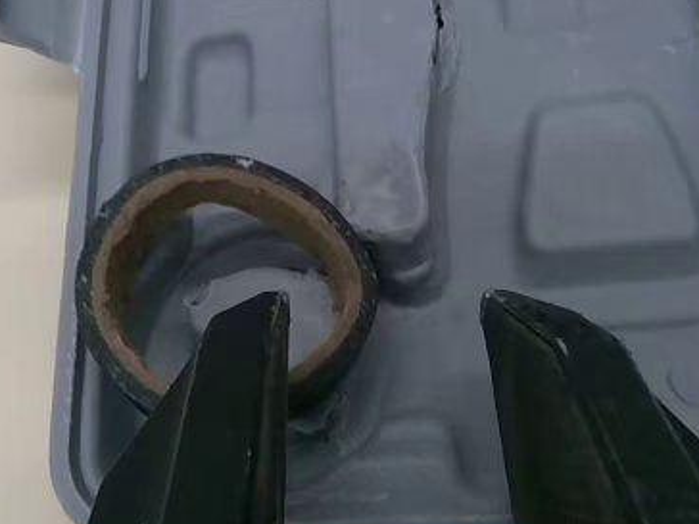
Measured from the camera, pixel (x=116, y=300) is 11 centimetres away.
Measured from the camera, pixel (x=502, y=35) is 14 centimetres away.
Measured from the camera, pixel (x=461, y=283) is 12 centimetres away.
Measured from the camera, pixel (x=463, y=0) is 14 centimetres away.
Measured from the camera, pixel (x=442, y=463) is 11 centimetres away.
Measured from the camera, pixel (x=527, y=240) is 12 centimetres away.
